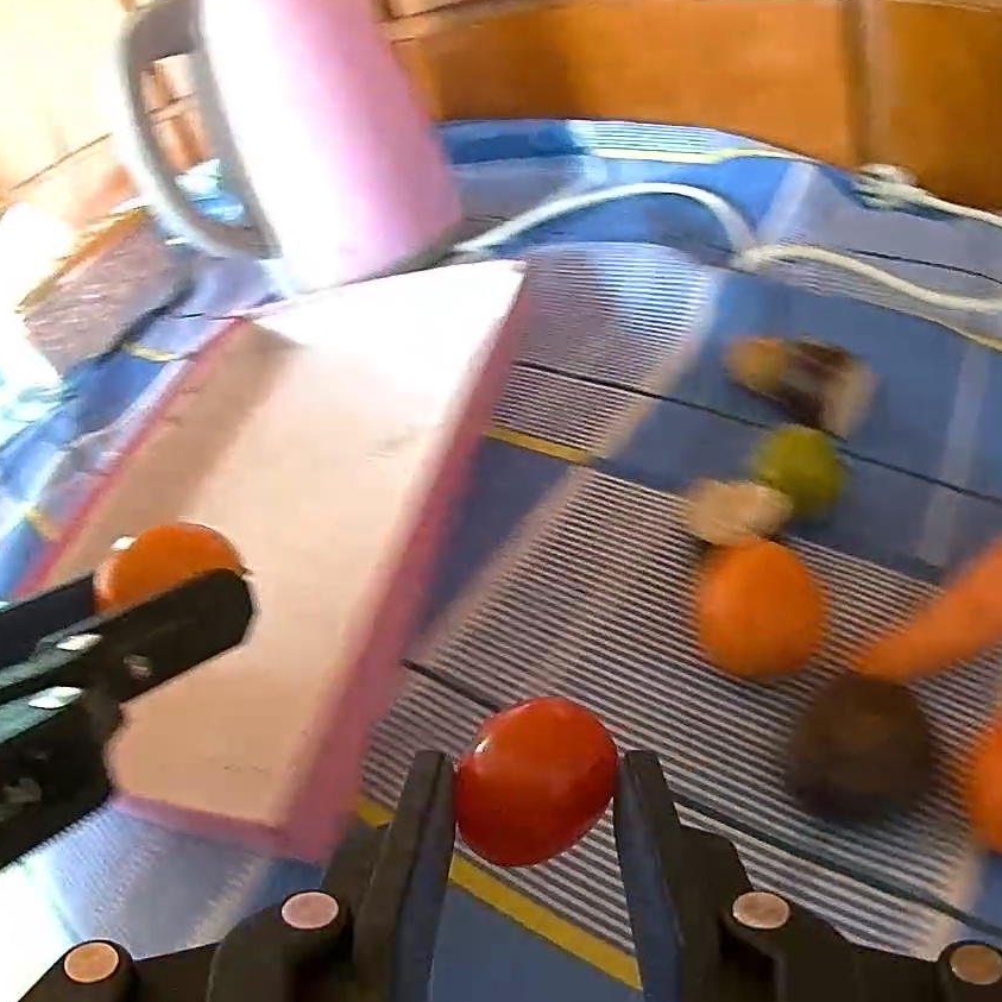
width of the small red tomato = 2.4 centimeters.
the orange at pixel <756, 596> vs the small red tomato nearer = The small red tomato.
